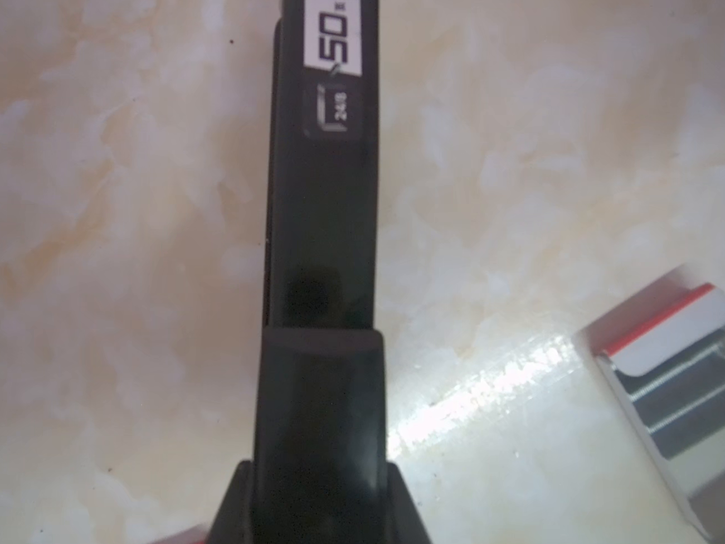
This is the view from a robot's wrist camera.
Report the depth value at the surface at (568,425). Roughly 14.4cm.
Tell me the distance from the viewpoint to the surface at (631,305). Roughly 14.1cm.
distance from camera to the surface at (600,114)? Roughly 13.3cm.
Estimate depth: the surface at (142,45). Roughly 11.6cm.
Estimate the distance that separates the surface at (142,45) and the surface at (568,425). Roughly 19.2cm.
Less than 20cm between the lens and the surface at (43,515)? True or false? True.
